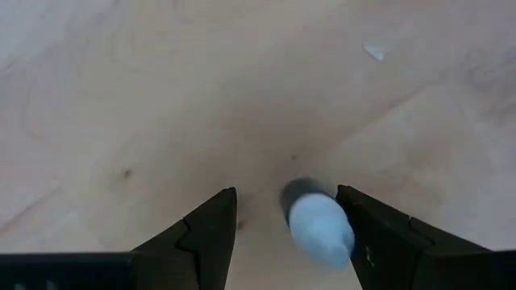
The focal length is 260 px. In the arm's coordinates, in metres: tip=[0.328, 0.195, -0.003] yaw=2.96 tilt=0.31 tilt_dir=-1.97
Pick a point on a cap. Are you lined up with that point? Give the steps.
Cap: at (323, 234)
Where the gripper would land: (284, 193)
Error right in the image ≈ 0.006 m
Error up in the image ≈ -0.004 m
Image right, in the arm's axes = (cos(yaw), sin(yaw)) = (cos(2.96), sin(2.96)) = (-0.984, 0.181)
Image up, in the arm's axes = (-sin(yaw), cos(yaw)) = (-0.181, -0.984)
Move = error right × image right + error up × image up = 0.006 × (-0.984, 0.181) + (-0.004) × (-0.181, -0.984) = (-0.005, 0.005) m
Goal = tip + move = (0.328, 0.195) + (-0.005, 0.005) = (0.323, 0.200) m
Distance to move = √((-0.005)² + 0.005²) = 0.007 m
Lined up (within 0.02 m)? 0.007 < 0.02, so yes
